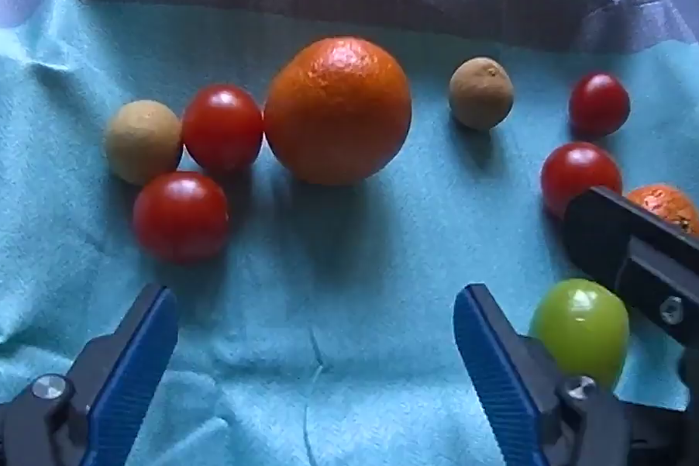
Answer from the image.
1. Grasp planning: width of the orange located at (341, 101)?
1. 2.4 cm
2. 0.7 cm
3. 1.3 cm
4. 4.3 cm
4
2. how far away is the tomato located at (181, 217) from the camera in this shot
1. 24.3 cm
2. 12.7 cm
2
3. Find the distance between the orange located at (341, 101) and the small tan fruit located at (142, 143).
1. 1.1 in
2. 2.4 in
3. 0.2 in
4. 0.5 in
2
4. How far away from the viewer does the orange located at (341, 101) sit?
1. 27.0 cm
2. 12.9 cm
2
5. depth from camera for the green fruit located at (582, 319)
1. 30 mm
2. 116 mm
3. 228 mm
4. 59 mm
2
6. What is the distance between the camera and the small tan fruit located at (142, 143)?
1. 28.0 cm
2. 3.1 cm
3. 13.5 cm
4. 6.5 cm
3
